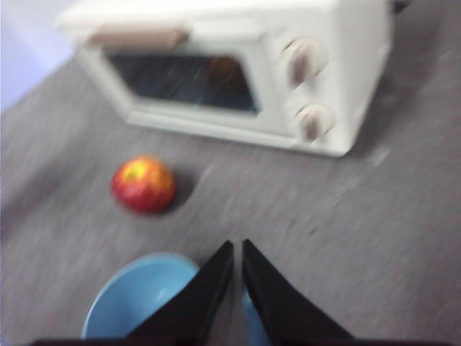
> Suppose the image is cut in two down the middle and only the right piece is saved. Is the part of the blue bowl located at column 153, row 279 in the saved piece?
No.
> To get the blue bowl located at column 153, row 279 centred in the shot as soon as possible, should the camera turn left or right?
Left.
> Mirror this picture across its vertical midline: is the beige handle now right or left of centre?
Right.
